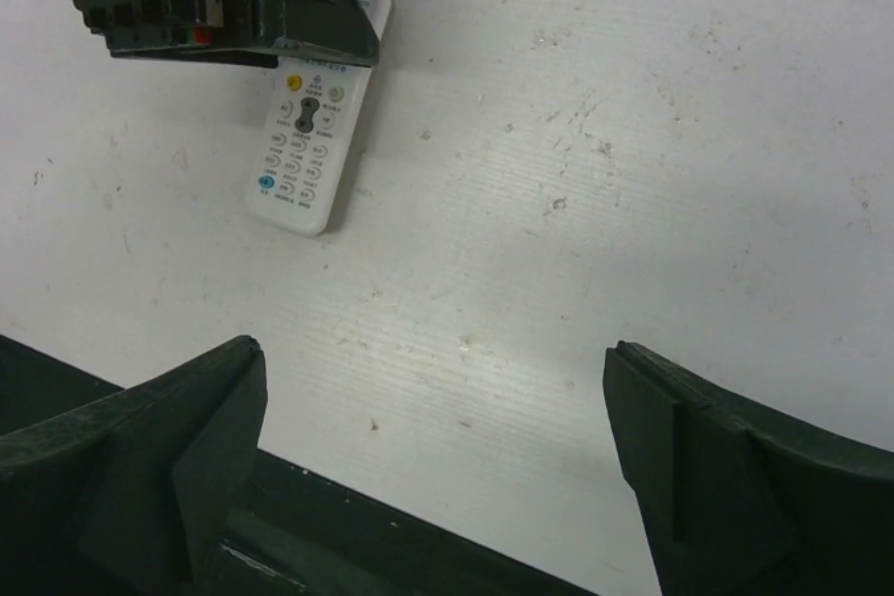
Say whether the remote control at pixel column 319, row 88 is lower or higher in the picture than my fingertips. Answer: The remote control at pixel column 319, row 88 is higher in the picture.
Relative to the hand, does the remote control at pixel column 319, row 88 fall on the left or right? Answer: Looks like left.
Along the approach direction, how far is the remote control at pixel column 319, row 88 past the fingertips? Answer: Close to 17.9 cm.
